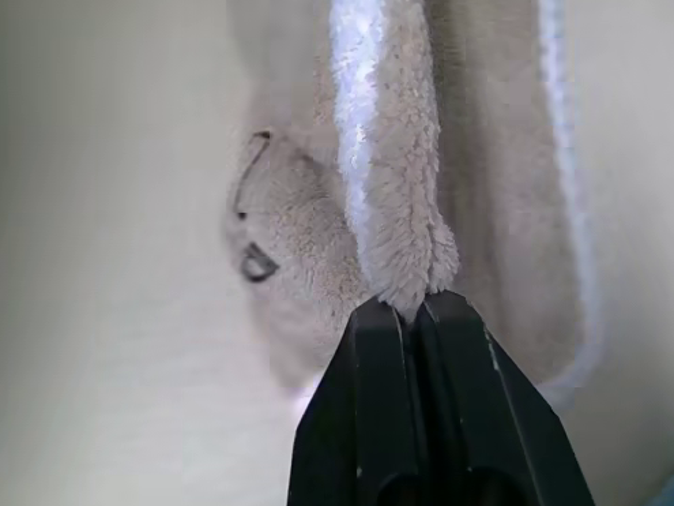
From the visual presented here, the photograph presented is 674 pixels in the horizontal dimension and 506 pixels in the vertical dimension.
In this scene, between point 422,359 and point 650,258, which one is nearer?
point 422,359

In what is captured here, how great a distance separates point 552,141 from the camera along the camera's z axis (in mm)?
187

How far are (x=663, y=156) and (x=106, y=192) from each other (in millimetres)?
191

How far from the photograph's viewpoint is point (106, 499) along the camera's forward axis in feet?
0.451

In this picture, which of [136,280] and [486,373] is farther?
[136,280]

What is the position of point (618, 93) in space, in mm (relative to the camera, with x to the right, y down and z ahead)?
(104, -59, 198)

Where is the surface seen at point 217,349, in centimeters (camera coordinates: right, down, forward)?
(-3.4, 2.7, 15.1)

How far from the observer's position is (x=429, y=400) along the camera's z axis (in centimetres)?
7.1

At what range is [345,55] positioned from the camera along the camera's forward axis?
3.76 inches

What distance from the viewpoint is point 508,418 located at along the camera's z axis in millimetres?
63

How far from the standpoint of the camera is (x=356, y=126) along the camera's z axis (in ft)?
0.296

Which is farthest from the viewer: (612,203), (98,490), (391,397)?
(612,203)

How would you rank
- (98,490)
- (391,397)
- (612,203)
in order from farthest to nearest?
(612,203)
(98,490)
(391,397)

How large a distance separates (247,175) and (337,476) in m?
0.117

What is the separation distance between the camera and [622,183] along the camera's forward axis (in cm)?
18.8

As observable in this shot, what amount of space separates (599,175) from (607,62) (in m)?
0.047

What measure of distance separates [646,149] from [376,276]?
0.157m

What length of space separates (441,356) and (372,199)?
0.029m

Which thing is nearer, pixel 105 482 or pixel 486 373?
pixel 486 373

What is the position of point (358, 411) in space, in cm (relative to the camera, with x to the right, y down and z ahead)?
(0.3, 1.9, 6.4)

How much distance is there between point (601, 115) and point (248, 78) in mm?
125

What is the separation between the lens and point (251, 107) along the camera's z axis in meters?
0.172

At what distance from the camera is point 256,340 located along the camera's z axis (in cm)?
15.2
